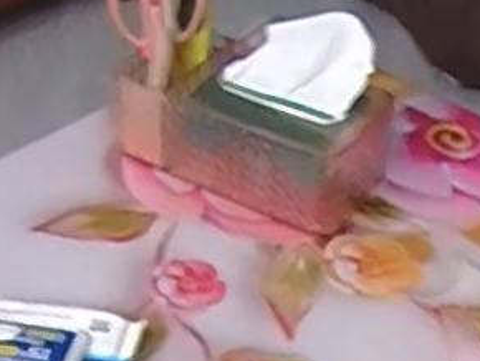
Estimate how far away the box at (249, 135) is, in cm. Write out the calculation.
Edge pixels: (115, 84), (383, 176)
Actual span: about 24.9 cm
Span in the image = sqrt((383 - 115)^2 + (176 - 84)^2) = 283 px
Focal length: about 980 px
Depth = focal length * actual span / span in the image = 980 * 24.9 / 283 = 86.2 cm
